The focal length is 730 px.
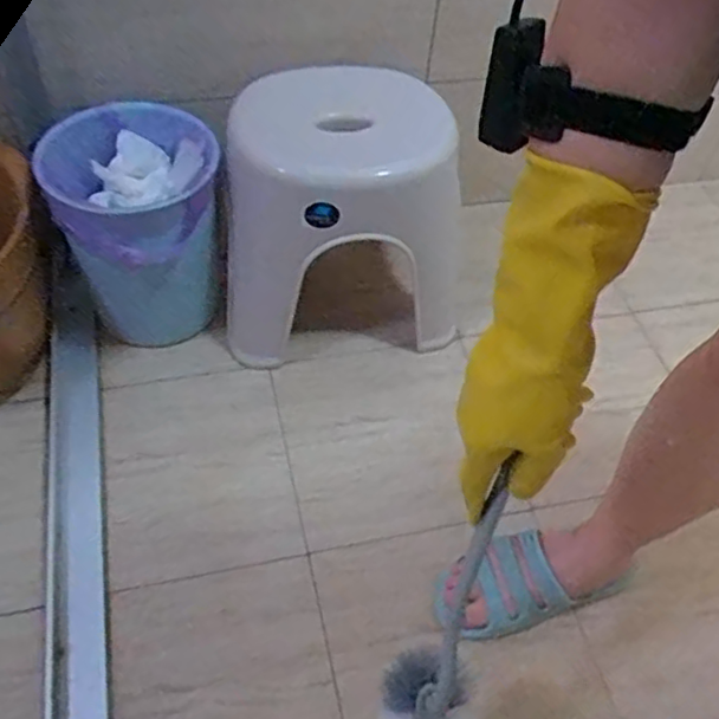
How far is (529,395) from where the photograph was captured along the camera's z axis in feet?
1.431

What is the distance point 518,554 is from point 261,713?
1.110 feet

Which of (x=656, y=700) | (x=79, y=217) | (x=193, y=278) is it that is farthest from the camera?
(x=193, y=278)

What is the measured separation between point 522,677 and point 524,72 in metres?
0.666

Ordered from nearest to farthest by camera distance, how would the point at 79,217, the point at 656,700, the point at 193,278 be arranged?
the point at 656,700 → the point at 79,217 → the point at 193,278

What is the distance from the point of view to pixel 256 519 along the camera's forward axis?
3.116 ft

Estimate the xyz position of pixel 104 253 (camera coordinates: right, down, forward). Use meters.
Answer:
(-0.340, -0.141, 0.977)

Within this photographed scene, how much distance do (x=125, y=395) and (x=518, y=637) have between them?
63.7 cm

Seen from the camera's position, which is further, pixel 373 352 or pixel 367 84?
pixel 373 352

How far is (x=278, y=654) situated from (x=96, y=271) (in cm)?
55.2

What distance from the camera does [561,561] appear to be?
85.5 cm

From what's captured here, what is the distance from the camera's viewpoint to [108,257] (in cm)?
97.8

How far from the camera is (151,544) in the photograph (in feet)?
3.043

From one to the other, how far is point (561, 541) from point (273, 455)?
1.296ft

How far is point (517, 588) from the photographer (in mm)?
848

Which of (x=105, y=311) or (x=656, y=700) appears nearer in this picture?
(x=656, y=700)

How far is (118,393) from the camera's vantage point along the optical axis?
1.081 meters

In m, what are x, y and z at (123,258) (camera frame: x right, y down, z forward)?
(-0.314, -0.134, 0.974)

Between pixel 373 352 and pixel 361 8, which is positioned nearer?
pixel 361 8

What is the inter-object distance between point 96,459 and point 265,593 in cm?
30.8

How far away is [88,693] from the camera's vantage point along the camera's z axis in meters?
0.802

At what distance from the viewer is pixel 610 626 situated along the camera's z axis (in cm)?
88.0

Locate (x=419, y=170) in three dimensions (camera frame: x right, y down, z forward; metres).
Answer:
(0.077, -0.244, 0.950)
